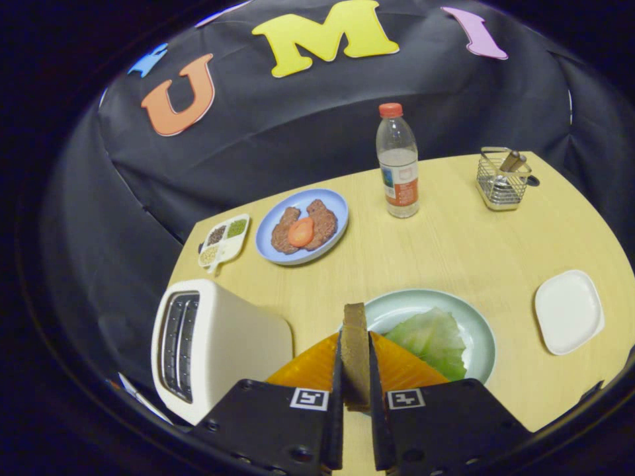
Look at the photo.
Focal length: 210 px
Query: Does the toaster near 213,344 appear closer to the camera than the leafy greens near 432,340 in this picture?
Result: yes
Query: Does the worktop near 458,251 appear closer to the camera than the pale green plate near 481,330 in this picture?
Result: no
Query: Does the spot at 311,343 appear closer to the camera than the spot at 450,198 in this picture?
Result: yes
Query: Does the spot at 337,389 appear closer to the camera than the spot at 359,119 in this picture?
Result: yes
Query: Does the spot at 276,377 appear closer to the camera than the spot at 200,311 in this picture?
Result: yes
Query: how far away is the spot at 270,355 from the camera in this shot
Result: ~9 inches
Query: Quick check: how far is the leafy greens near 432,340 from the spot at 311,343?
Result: ~7 inches
